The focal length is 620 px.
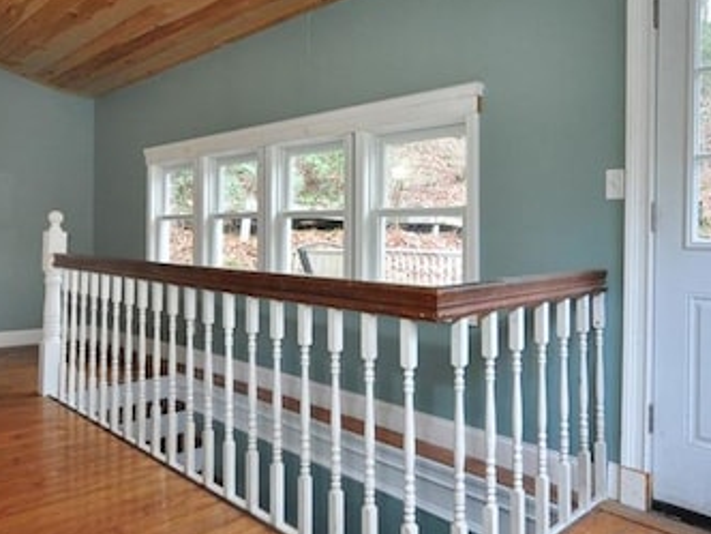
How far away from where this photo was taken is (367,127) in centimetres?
321

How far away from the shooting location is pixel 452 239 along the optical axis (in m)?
2.96

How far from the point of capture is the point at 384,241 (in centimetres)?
331

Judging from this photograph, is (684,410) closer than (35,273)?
Yes

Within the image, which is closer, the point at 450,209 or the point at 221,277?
the point at 221,277

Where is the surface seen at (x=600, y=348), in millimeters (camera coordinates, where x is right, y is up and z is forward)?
(904, -294, 2332)

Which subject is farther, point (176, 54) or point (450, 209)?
point (176, 54)

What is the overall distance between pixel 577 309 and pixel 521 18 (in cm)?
124

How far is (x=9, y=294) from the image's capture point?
5.20 meters

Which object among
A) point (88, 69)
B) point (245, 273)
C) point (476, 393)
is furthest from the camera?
point (88, 69)

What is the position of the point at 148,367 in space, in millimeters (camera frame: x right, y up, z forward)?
(-1352, -646, 4102)

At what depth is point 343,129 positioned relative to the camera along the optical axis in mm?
3321

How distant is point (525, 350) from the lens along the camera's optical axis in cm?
255

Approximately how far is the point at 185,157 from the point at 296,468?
2279 mm

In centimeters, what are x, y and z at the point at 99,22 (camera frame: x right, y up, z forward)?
(-162, 155, 384)

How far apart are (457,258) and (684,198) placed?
104 cm

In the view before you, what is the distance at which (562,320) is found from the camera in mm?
2134

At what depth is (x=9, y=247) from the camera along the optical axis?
5.19 meters

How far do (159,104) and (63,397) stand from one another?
93.2 inches

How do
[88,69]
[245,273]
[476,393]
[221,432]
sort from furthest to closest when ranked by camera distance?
[88,69]
[221,432]
[476,393]
[245,273]

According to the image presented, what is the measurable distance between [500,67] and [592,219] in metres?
0.78

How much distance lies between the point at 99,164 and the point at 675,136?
4.78m

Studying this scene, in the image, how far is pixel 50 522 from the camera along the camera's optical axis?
209 cm
